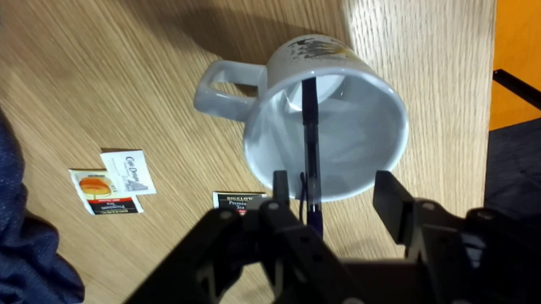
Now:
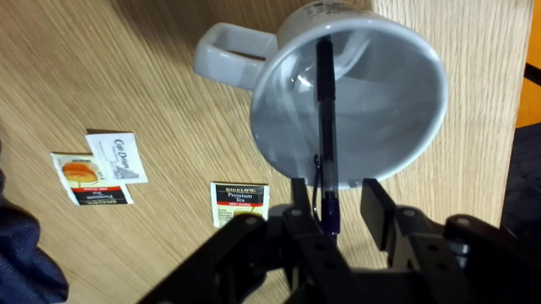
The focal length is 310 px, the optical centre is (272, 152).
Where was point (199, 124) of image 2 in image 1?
[201, 141]
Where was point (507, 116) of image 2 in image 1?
[480, 127]
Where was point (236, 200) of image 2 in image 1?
[237, 207]
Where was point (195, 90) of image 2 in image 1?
[197, 112]
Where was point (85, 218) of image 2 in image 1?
[99, 226]
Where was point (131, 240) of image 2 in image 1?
[142, 245]
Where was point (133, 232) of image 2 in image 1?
[144, 238]
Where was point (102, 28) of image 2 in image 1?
[114, 63]
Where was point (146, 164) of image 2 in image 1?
[154, 177]
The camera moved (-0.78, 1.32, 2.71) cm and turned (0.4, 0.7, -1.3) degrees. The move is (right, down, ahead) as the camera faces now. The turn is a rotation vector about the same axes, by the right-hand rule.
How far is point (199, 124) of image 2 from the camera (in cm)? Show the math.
In image 1: (201, 141)
Lens distortion: small
With the camera's turn undone = (201, 141) rotated by (-0.4, -0.7, 1.3) degrees = (197, 141)
Shift in y = 141 − 124 = 17 px
Pixels from centre = 141 − 152 = -11 px
Depth = (focal length × move down − pixels from centre × move ahead) ÷ shift = (310 × 1.32 − (-11) × 2.71) ÷ 17 = (409.2 − (-29.81)) ÷ 17 = 439.01 ÷ 17 = 25.8 cm
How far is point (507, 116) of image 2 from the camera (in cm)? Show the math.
In image 1: (480, 127)
Lens distortion: small
With the camera's turn undone = (480, 127) rotated by (-0.4, -0.7, 1.3) degrees = (475, 134)
Shift in x = 475 − 507 = -32 px
Pixels from centre = 475 − 272 = 203 px
Depth = (focal length × move right − pixels from centre × move ahead) ÷ shift = (310 × (-0.78) − 203 × 2.71) ÷ (-32) = (-241.8 − 550.13) ÷ (-32) = -791.93 ÷ (-32) = 24.7 cm
